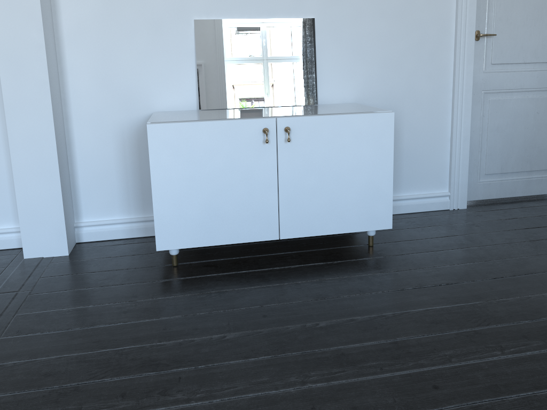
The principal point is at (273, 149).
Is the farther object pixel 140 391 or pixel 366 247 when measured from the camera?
pixel 366 247

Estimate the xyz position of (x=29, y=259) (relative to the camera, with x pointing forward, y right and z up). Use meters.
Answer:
(2.48, -1.29, -0.58)

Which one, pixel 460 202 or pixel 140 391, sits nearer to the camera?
pixel 140 391

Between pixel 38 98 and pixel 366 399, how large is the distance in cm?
202

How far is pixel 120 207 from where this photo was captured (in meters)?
2.74

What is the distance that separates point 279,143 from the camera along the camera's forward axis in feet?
7.43

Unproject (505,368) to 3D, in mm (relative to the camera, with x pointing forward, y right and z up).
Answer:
(1518, 747, -708)

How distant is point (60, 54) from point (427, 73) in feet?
7.05

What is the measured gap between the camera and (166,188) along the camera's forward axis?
2.20 m

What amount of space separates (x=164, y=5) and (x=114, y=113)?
66cm

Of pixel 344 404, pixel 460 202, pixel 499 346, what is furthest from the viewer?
pixel 460 202

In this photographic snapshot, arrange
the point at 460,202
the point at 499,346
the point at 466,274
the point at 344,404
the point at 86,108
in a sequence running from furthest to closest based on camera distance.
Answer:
the point at 460,202 > the point at 86,108 > the point at 466,274 > the point at 499,346 > the point at 344,404

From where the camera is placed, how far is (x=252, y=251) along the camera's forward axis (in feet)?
8.27

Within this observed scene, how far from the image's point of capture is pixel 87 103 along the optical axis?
2605 millimetres

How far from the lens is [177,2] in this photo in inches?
102

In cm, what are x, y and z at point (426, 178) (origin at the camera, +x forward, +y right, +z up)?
(307, 99, -19)

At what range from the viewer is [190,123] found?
7.13ft

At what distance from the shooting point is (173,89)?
268 cm

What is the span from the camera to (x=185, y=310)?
1929mm

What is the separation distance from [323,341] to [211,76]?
1571 mm

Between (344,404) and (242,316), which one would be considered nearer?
(344,404)

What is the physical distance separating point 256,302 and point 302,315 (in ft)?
0.71

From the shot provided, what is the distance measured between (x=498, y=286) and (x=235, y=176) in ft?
4.18
